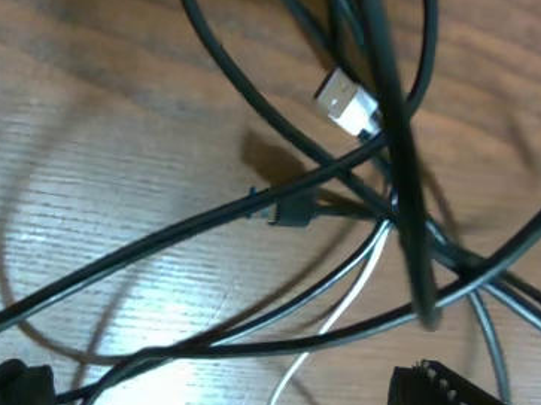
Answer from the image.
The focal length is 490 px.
At what distance from the camera does pixel (382, 256) appear, in centimetres?
Answer: 22.6
How far from pixel (100, 70) is the silver plug at (343, 101), in centimetres?
Answer: 9.2
Distance of pixel (161, 101) relative to pixel (382, 256), in centimetres?
Answer: 12.0
Does pixel (334, 3) fall at a range of less than 30 cm from the camera? Yes or no?
Answer: yes
Less than 8 cm from the camera: is that where pixel (100, 70) is? Yes or no?
Answer: no
Depth reading at pixel (17, 280), in centimetres?
Answer: 18.3
I'm wondering how far pixel (17, 280) is from pixel (79, 258). [centimetres]
Answer: 2.6
Please report the distance between the lens and the silver plug at (343, 101). [centimetres]
Answer: 19.4
